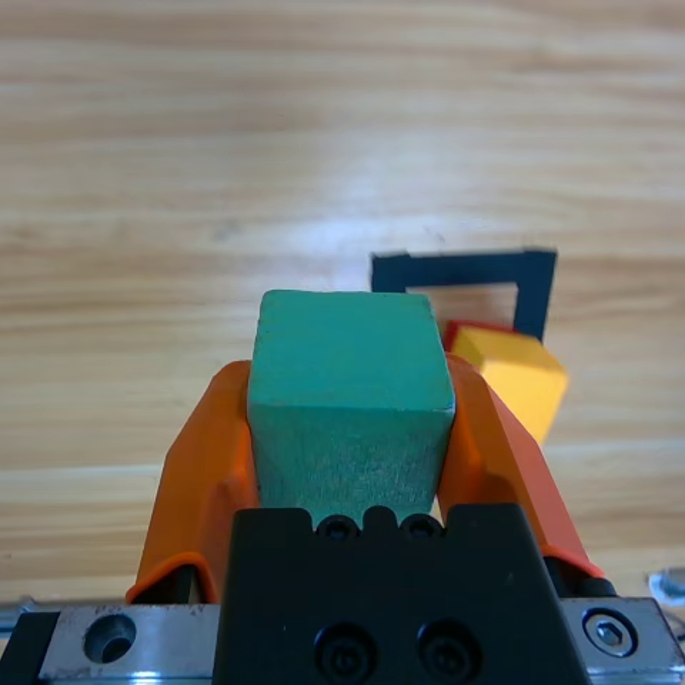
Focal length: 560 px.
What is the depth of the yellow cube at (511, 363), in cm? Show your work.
Physical size ≈ 5.5 cm
Edges: (476, 327), (556, 410)
Apparent size = √((556 - 476)² + (410 - 327)²) = 115 px
Distance from the camera = focal length × physical size / apparent size = 560 × 5.5 / 115 = 26.8 cm
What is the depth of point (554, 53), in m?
0.267
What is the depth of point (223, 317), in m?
0.314
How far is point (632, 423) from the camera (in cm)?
35.6
